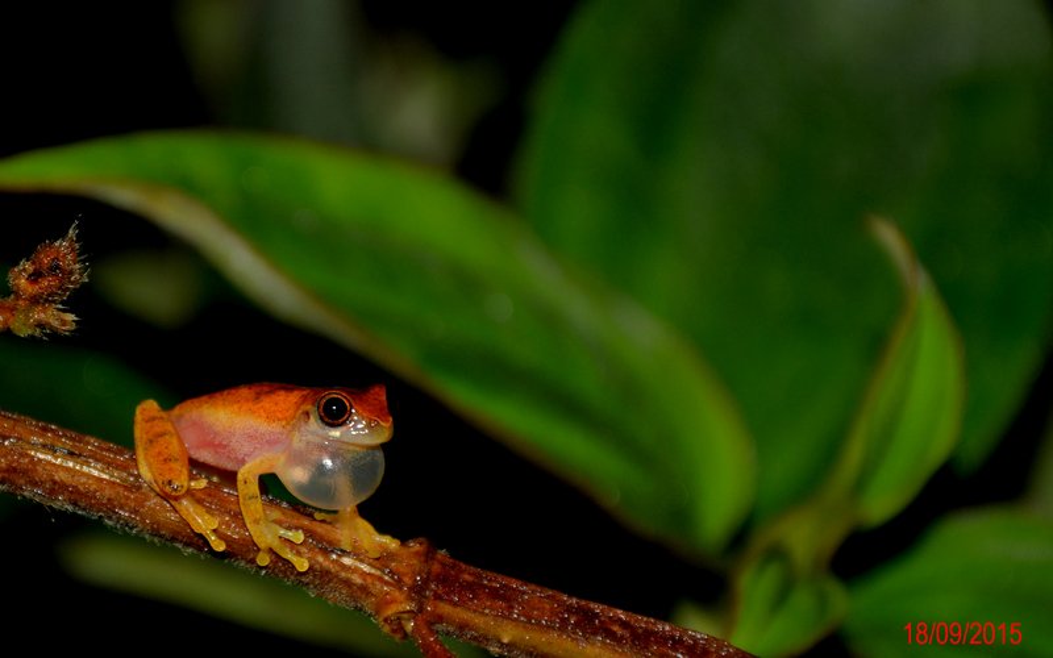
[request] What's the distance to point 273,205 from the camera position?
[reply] about 18.4 cm
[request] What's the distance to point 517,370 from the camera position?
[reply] about 18.9 cm
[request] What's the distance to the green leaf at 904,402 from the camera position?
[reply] about 17.1 cm
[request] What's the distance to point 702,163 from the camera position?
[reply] about 22.2 cm
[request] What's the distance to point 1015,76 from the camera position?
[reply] about 21.2 cm
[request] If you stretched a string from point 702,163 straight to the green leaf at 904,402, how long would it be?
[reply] about 6.0 cm
